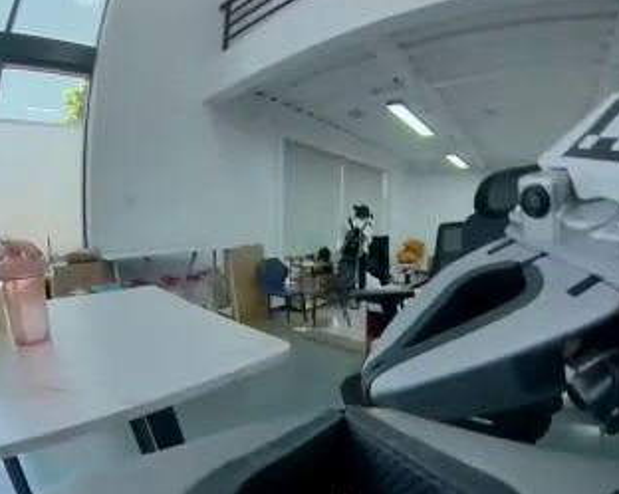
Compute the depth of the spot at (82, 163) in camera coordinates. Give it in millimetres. 2549 millimetres
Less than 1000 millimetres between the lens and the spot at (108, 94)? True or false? false
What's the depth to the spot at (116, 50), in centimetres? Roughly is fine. 244 centimetres
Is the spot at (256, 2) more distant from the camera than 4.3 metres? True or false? false
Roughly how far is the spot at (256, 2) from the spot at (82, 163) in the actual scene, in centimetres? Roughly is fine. 249 centimetres
